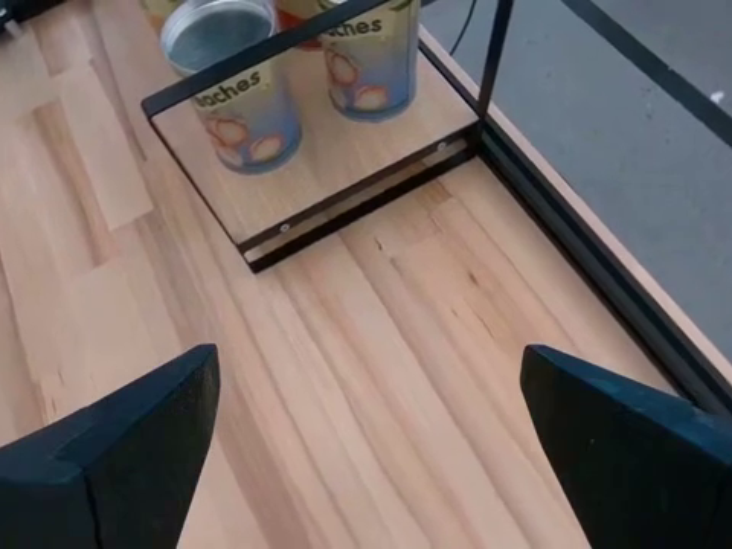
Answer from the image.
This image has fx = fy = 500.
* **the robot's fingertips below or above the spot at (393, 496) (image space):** above
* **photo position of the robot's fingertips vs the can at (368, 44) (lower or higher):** lower
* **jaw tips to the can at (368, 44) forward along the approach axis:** 24.1 cm
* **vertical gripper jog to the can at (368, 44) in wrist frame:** 8.3 cm up
